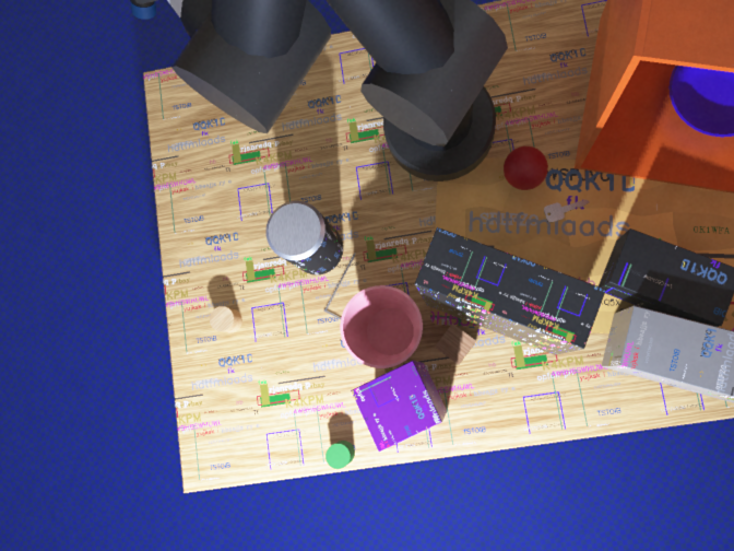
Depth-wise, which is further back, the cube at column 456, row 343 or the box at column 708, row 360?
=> The cube is more distant.
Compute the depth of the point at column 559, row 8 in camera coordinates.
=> 33.8 inches, roughly.
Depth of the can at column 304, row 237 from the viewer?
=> The depth is 29.0 inches.
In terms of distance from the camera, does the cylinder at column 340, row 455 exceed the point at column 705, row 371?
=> yes
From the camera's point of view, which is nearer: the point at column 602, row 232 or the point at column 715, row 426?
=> Should be the point at column 602, row 232.
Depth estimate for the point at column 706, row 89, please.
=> Roughly 31.7 inches.
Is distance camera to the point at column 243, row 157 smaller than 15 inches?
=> no
